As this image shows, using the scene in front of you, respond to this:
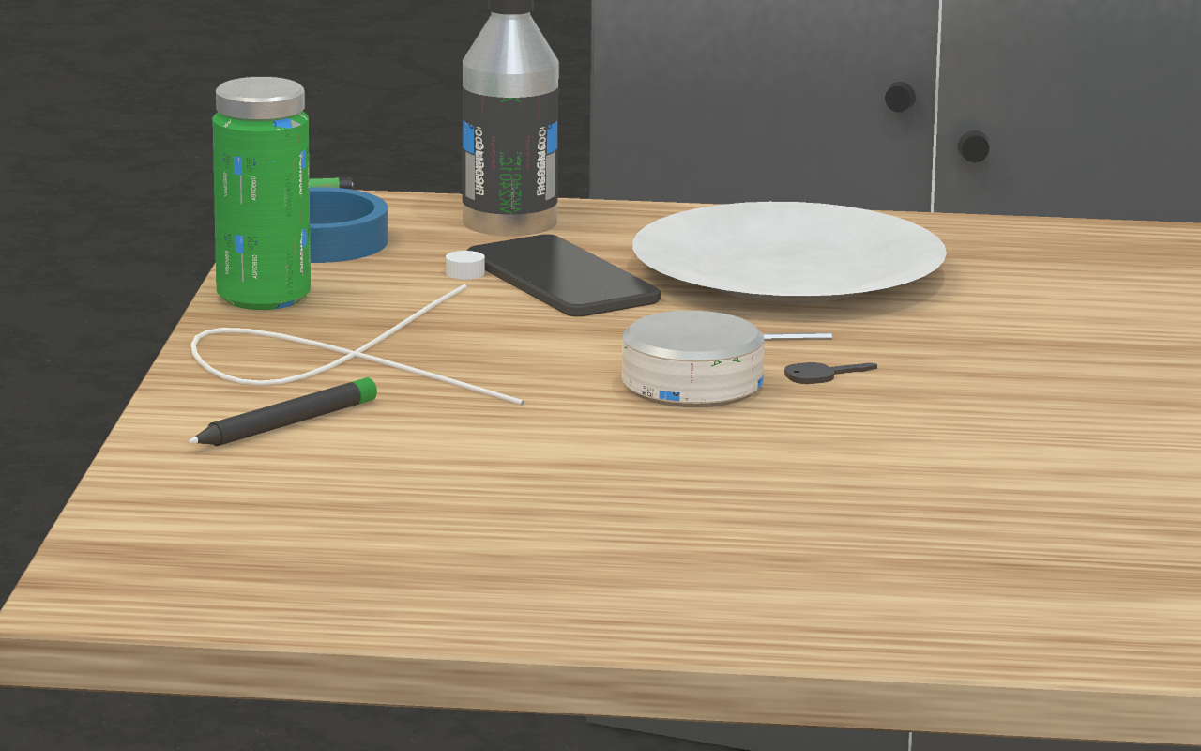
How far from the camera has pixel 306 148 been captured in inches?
98.25

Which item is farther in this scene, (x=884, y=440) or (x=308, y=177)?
(x=308, y=177)

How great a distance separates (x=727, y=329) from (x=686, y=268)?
0.202 metres

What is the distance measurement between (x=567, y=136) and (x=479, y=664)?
3869 mm

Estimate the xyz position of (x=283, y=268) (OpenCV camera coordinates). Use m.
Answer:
(-0.200, -0.068, 2.502)

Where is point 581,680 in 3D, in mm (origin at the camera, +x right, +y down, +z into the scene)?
(-10, 153, 1994)

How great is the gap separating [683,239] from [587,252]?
0.218 feet

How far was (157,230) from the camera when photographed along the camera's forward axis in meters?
5.371

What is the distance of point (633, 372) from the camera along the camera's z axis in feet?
7.740

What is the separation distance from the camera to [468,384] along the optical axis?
93.49 inches

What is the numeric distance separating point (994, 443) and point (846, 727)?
13.96 inches

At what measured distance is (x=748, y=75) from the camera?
358.9cm

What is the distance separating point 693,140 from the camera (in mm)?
3629

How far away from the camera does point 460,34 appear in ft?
20.976

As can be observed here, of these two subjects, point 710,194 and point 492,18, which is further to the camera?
point 710,194

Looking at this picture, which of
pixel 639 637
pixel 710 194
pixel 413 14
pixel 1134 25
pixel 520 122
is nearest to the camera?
pixel 639 637

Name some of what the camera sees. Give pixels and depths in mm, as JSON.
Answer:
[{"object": "cap", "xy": [464, 265], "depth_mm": 2575}, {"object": "marker", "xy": [287, 412], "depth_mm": 2304}]

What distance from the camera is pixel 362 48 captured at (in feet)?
20.675
